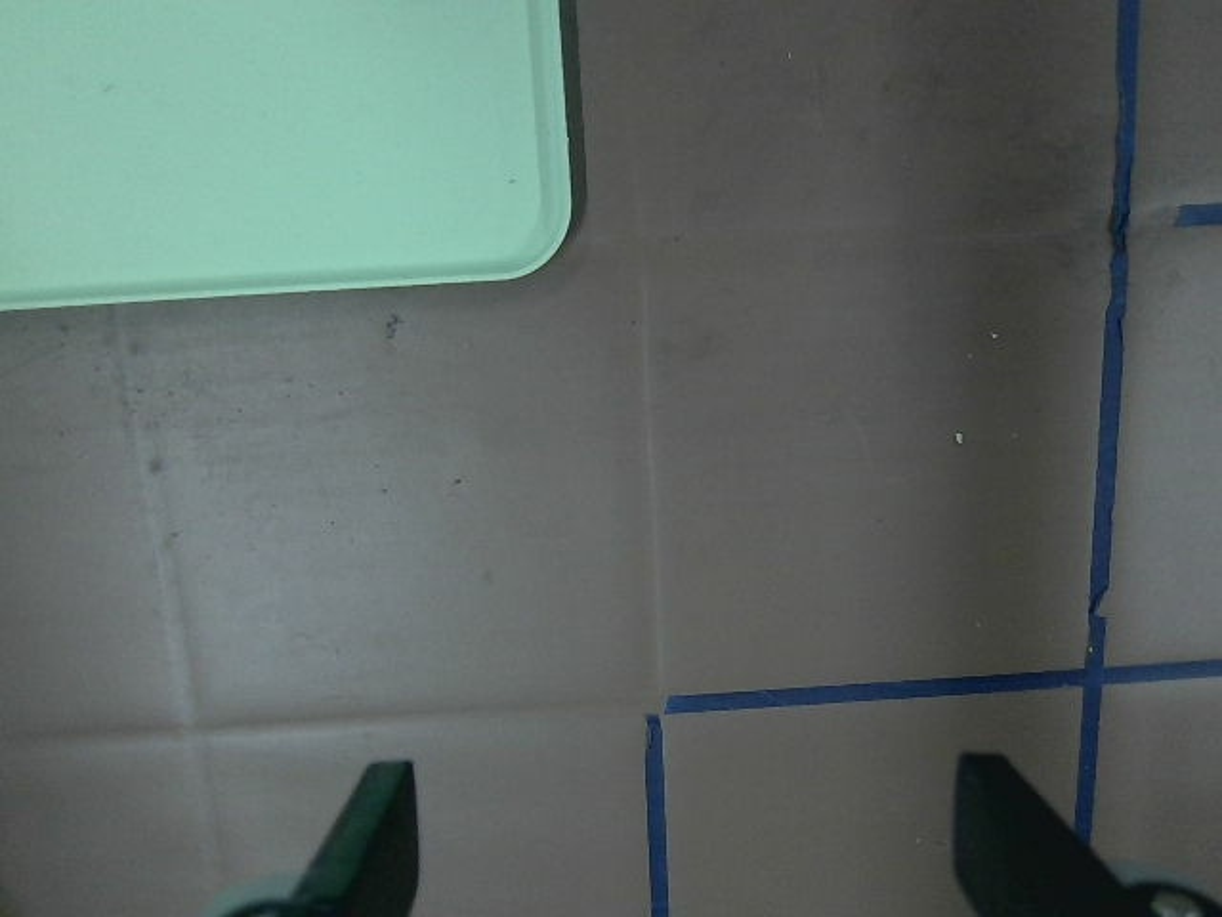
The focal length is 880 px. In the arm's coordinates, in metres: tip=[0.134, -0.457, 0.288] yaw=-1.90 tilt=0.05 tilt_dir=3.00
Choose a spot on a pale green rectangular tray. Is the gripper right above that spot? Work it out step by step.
Pale green rectangular tray: pixel (201, 148)
Where the gripper would land: (635, 490)
Offset right in the image: about -0.199 m
Offset up in the image: about 0.168 m
Image right, in the arm's axes = (cos(yaw), sin(yaw)) = (cos(-1.90), sin(-1.90)) = (-0.323, -0.946)
Image up, in the arm's axes = (-sin(yaw), cos(yaw)) = (0.946, -0.323)
Move = offset right * image right + offset up * image up = -0.199 * (-0.323, -0.946) + 0.168 * (0.946, -0.323) = (0.223, 0.134) m
New position = tip + move = (0.134, -0.457) + (0.223, 0.134) = (0.357, -0.323) m
Distance to move = sqrt(0.223^2 + 0.134^2) = 0.260 m
Lined up (within 0.02 m)? 0.260 >= 0.02, so no
